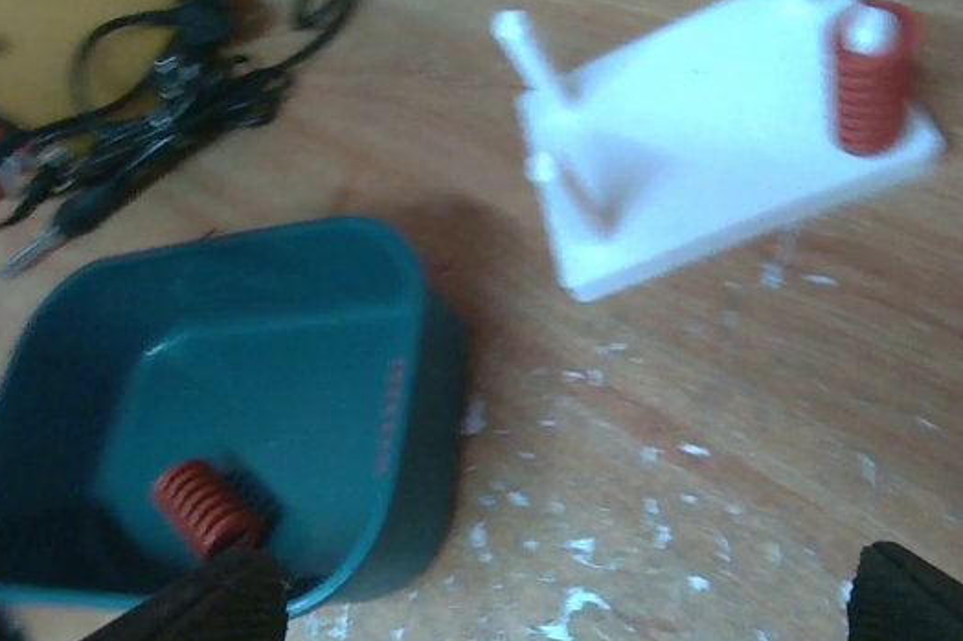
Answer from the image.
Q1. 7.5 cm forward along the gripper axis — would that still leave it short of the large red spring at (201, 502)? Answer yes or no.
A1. Yes.

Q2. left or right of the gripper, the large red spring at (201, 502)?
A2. left

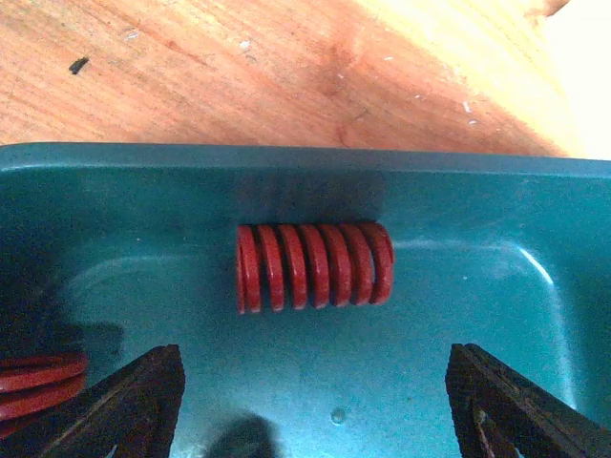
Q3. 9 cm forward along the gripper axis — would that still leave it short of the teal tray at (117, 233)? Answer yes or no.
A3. No.

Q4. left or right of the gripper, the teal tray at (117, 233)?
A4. left

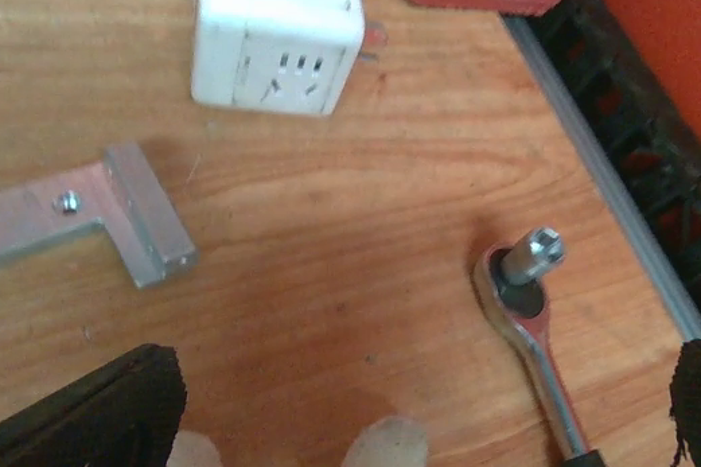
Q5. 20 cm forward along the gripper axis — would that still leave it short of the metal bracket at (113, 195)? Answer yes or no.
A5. No.

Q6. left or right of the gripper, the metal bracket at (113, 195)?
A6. left

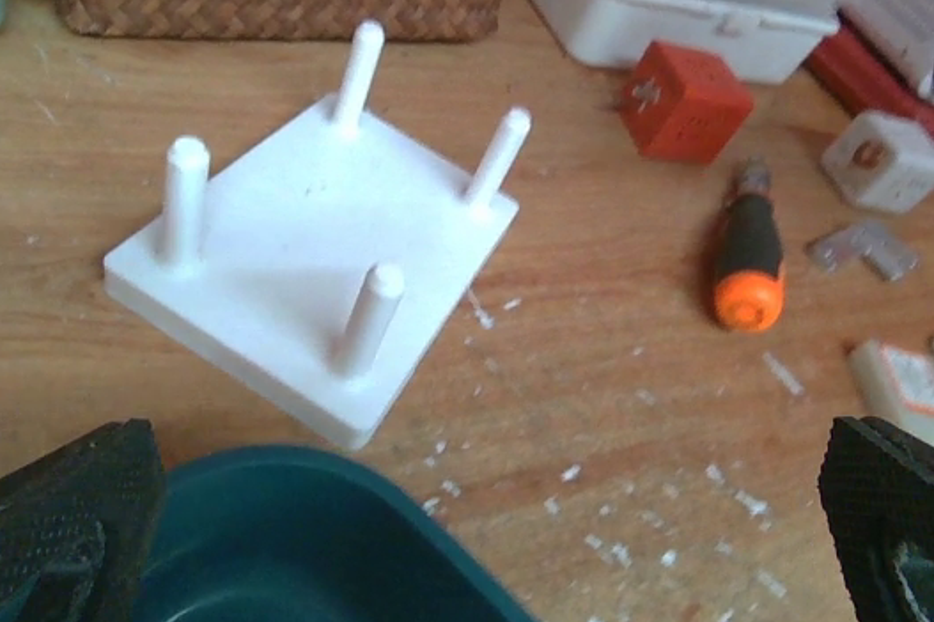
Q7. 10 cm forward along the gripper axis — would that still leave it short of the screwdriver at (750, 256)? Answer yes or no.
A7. Yes.

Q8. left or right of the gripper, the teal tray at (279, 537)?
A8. left

